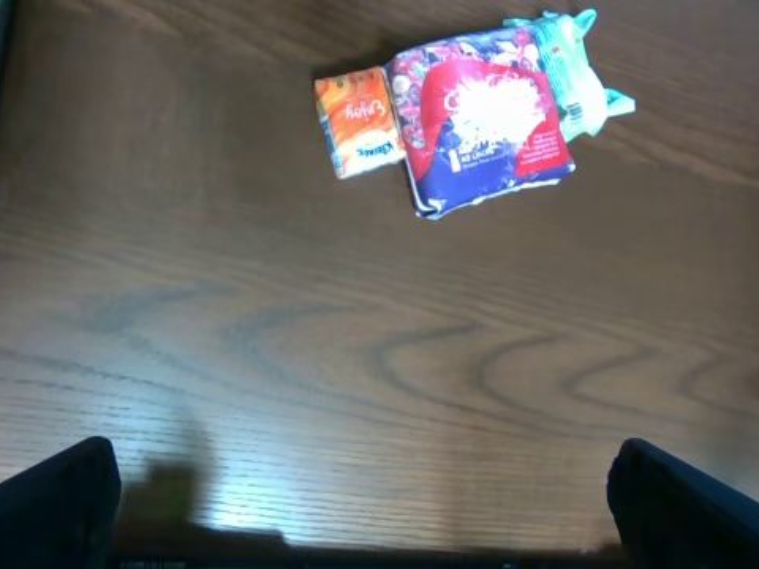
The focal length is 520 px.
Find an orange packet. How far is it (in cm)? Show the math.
Position in the image: (353, 97)
Endpoints: (346, 74), (370, 169)
Size in pixels = √((370 − 346)² + (169 − 74)²) = 98 px
Real size ≈ 7.4 cm
Distance from the camera = focal length × real size / size in pixels = 520 × 7.4 / 98 = 39.3 cm
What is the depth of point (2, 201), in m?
0.356
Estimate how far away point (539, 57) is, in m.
0.406
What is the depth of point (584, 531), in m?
0.485
